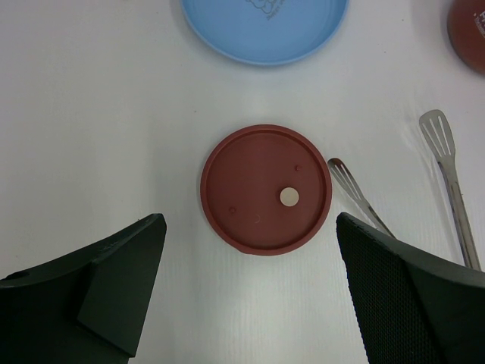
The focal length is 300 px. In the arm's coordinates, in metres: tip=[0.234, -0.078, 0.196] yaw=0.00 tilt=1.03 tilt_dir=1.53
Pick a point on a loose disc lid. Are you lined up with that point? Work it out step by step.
Loose disc lid: at (265, 190)
Spot straight below the gripper: (239, 224)
Offset right in the image ≈ 0.029 m
Offset up in the image ≈ 0.038 m
Image right, in the arm's axes = (cos(yaw), sin(yaw)) = (cos(0.00), sin(0.00)) = (1.000, 0.000)
Image up, in the arm's axes = (-sin(yaw), cos(yaw)) = (0.000, 1.000)
Move = offset right × image right + offset up × image up = 0.029 × (1.000, 0.000) + 0.038 × (0.000, 1.000) = (0.029, 0.038) m
Goal = tip + move = (0.234, -0.078) + (0.029, 0.038) = (0.263, -0.040) m
Length of the move = √(0.029² + 0.038²) = 0.048 m
Lined up (within 0.02 m)? 0.048 ≥ 0.02, so no
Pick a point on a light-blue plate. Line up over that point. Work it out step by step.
Light-blue plate: at (265, 30)
Spot straight below the gripper: (239, 224)
Offset right in the image ≈ 0.030 m
Offset up in the image ≈ 0.229 m
Image right, in the arm's axes = (cos(yaw), sin(yaw)) = (cos(0.00), sin(0.00)) = (1.000, 0.000)
Image up, in the arm's axes = (-sin(yaw), cos(yaw)) = (0.000, 1.000)
Move = offset right × image right + offset up × image up = 0.030 × (1.000, 0.000) + 0.229 × (0.000, 1.000) = (0.030, 0.229) m
Goal = tip + move = (0.234, -0.078) + (0.030, 0.229) = (0.264, 0.151) m
Length of the move = √(0.030² + 0.229²) = 0.231 m
Already lined up (within 0.02 m)? 0.231 ≥ 0.02, so no
